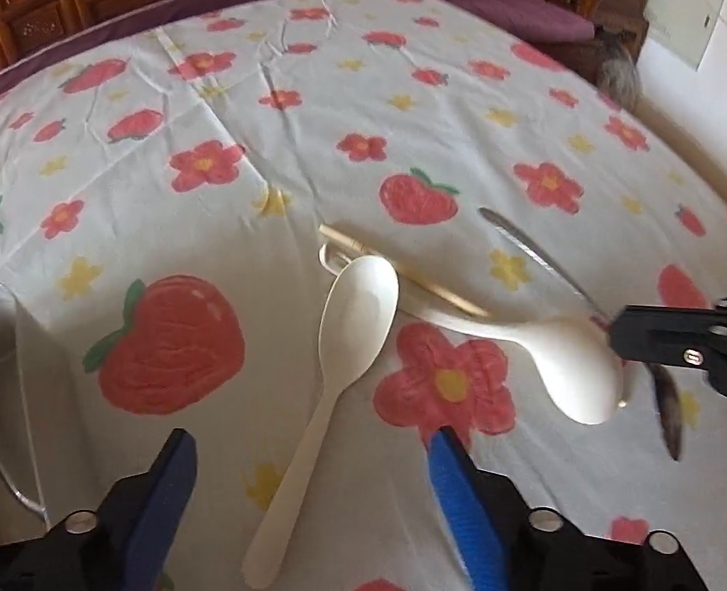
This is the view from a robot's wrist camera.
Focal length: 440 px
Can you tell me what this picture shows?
A robot gripper is poised over a table with a fruit-and-flower patterned cloth, where a few pale and metal eating utensils are lying.
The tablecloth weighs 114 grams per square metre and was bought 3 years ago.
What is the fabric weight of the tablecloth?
The tablecloth's fabric weight is 114 grams per square metre.
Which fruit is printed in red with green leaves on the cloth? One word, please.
Strawberry
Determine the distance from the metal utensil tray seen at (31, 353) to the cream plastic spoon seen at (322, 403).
Best guess: 13.0 centimetres.
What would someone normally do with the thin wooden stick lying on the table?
It looks like a chopstick, which is normally used in a pair to pick up food.
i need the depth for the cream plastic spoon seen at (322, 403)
It's 18.7 centimetres away.
